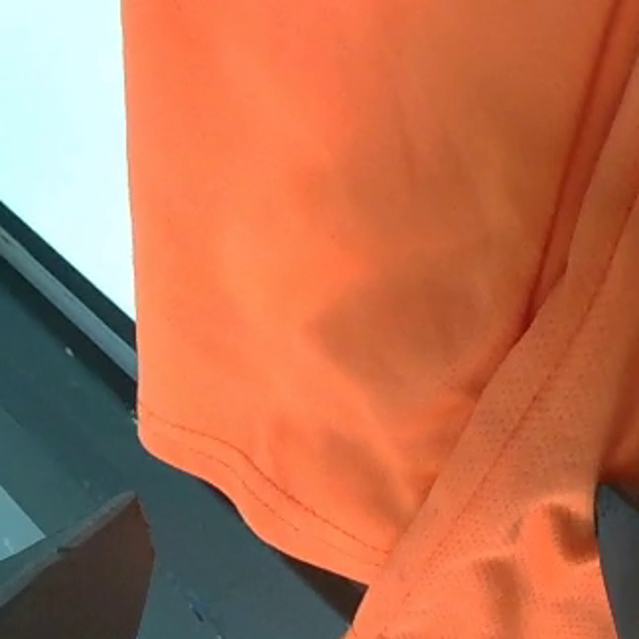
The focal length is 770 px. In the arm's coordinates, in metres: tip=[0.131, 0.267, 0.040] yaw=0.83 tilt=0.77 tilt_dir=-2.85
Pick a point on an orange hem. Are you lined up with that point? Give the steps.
Orange hem: pixel (517, 604)
Going straight down, the gripper lands at: (422, 468)
Error right in the picture ≈ 0.024 m
Error up in the picture ≈ -0.025 m
Picture right, in the arm's axes = (cos(yaw), sin(yaw)) = (cos(0.83), sin(0.83)) = (0.675, 0.738)
Picture up, in the arm's axes = (-sin(yaw), cos(yaw)) = (-0.738, 0.675)
Move = error right · picture right + error up · picture up = 0.024 · (0.675, 0.738) + (-0.025) · (-0.738, 0.675) = (0.035, 0.001) m
New position = tip + move = (0.131, 0.267) + (0.035, 0.001) = (0.166, 0.268) m
Length of the move = √(0.035² + 0.001²) = 0.035 m
Lined up (within 0.02 m)? 0.035 ≥ 0.02, so no
